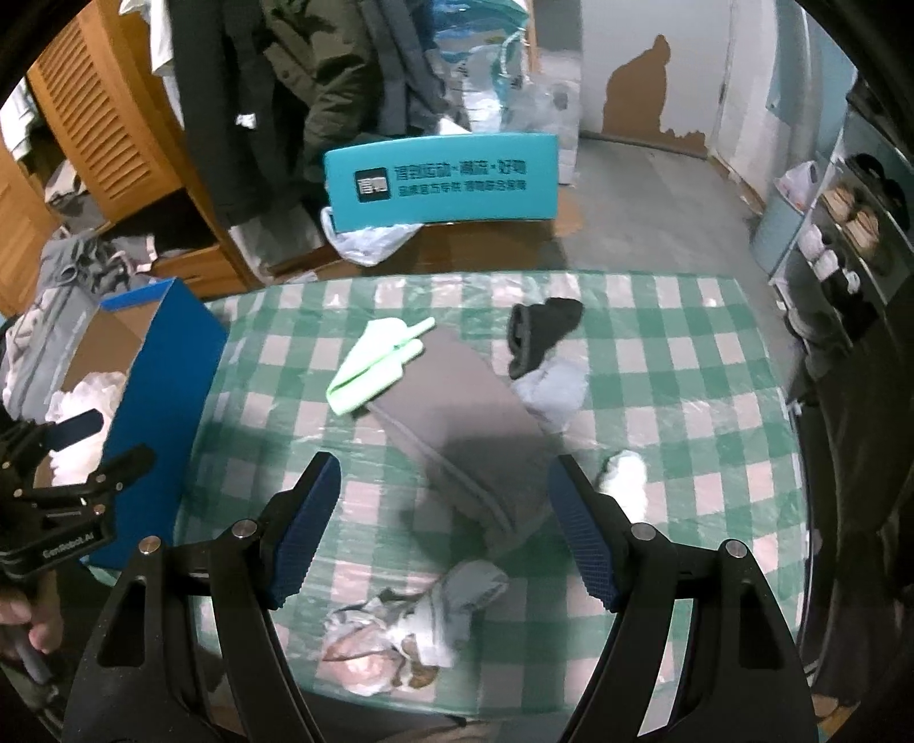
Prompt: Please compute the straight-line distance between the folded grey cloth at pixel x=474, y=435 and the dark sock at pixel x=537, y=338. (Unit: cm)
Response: ~9.9 cm.

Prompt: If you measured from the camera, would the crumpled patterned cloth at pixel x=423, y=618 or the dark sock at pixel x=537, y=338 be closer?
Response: The crumpled patterned cloth.

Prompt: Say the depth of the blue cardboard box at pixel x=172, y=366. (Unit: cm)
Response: ~28.5 cm.

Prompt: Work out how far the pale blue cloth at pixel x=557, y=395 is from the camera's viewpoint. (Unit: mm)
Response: ~255 mm.

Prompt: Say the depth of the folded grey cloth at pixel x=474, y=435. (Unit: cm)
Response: ~24.0 cm.

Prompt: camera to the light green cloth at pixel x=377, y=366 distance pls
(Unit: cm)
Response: ~28.8 cm.

